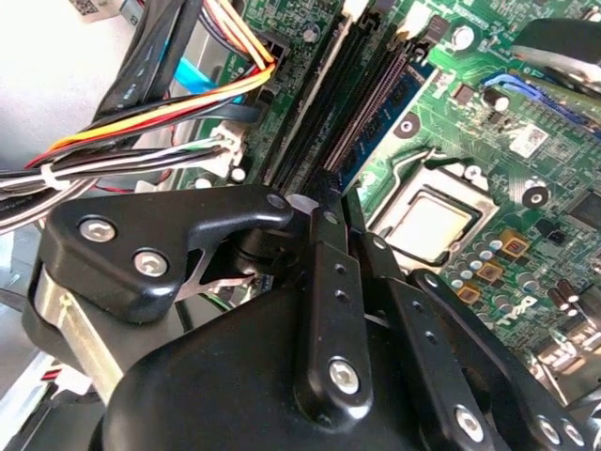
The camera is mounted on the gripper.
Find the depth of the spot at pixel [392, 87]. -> Looks like 0.147 meters.
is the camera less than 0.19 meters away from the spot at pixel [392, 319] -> Yes.
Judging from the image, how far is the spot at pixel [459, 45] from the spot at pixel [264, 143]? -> Around 0.088 meters, point to point.
